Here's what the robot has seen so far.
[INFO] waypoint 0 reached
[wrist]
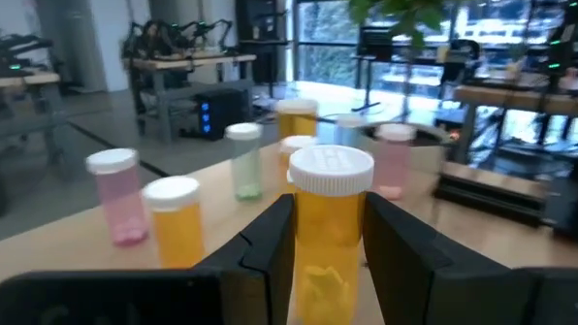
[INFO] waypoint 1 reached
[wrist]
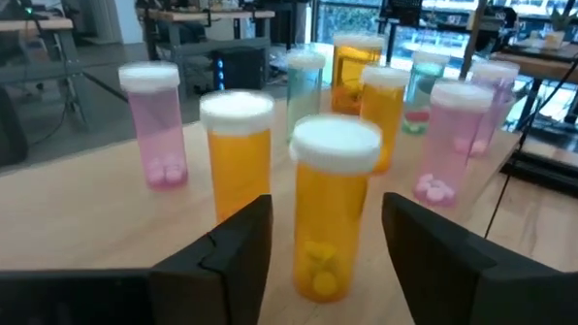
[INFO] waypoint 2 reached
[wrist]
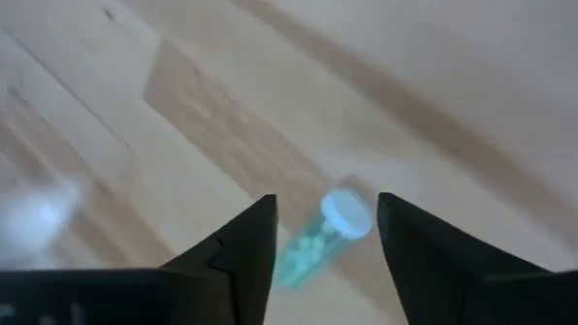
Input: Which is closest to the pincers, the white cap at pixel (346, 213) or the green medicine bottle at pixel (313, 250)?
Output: The white cap.
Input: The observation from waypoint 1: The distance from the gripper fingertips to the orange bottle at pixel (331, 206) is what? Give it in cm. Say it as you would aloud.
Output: One centimetre.
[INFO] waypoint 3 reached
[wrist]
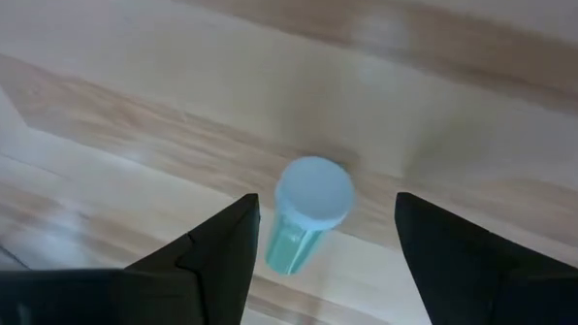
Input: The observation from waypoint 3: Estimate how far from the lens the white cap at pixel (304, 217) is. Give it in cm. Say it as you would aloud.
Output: Ten centimetres.
